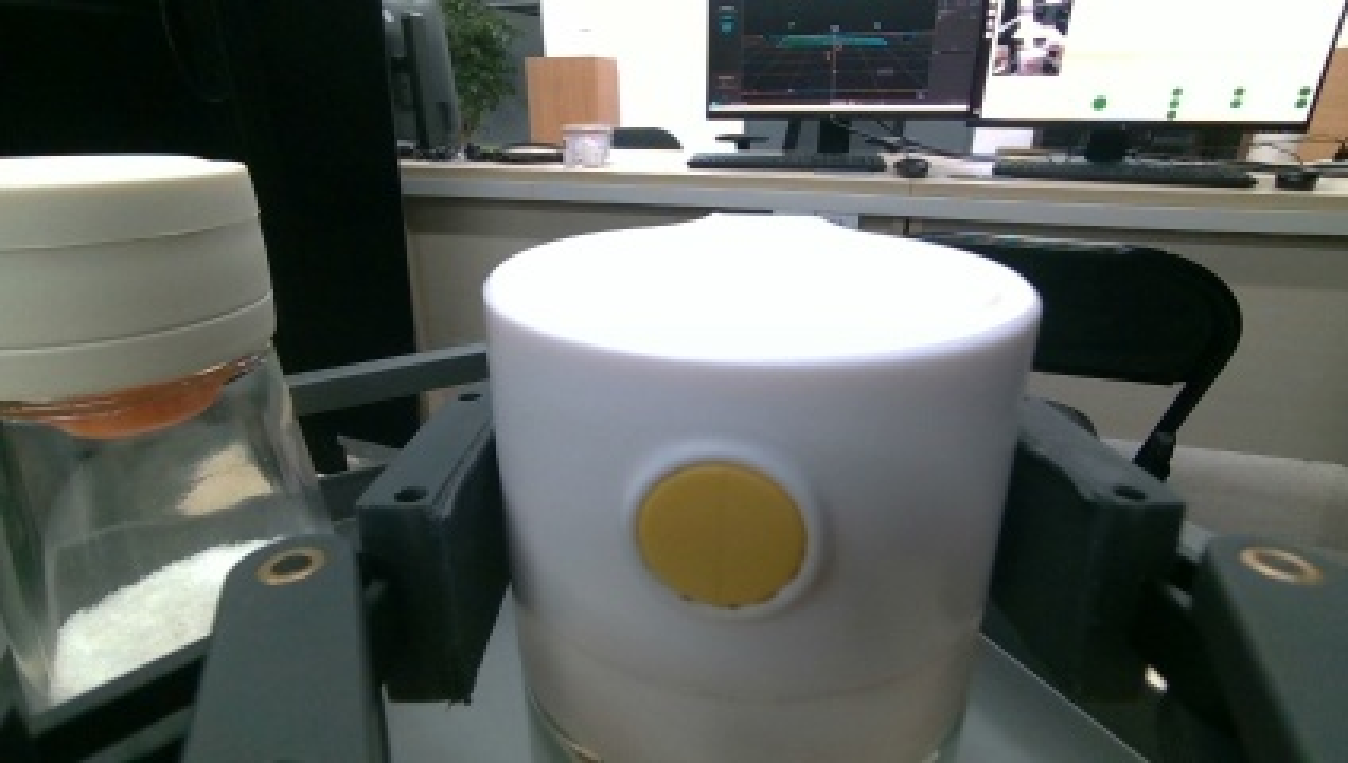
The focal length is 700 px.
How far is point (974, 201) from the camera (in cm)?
128.3
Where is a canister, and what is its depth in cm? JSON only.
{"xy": [761, 348], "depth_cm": 6.0}
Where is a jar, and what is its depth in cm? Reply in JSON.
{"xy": [138, 395], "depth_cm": 13.5}
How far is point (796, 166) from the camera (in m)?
1.531
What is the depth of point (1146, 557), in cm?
7.3
